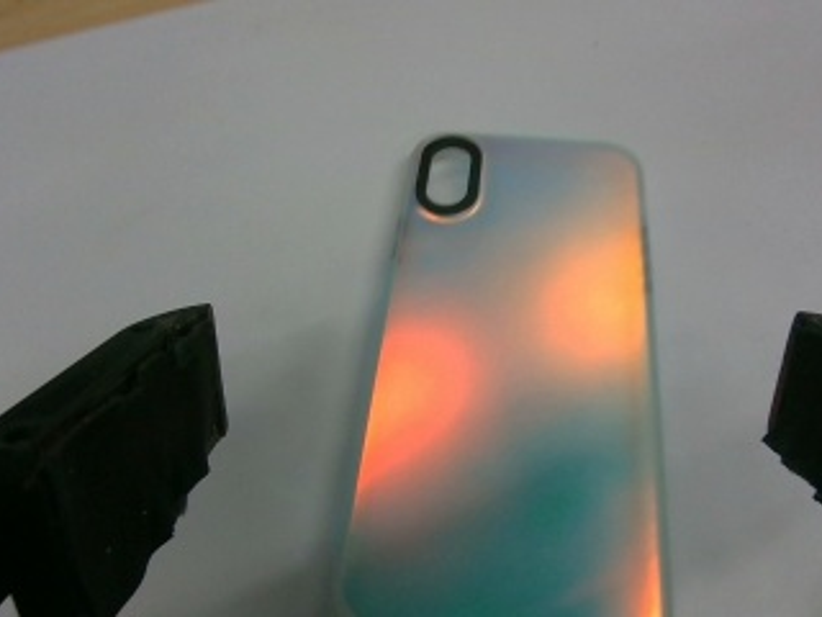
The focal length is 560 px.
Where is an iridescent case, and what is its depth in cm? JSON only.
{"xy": [507, 525], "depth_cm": 13.5}
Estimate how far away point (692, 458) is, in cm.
14.3
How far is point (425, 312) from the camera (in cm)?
16.3
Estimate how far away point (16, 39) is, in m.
0.244
